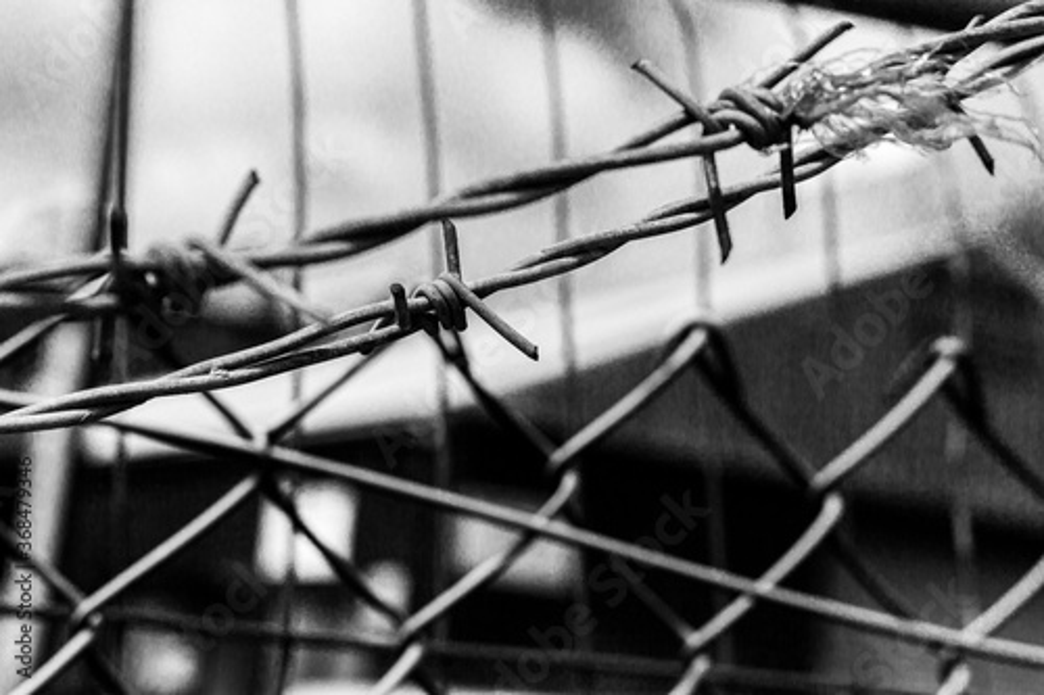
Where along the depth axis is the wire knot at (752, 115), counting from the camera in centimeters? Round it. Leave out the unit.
44
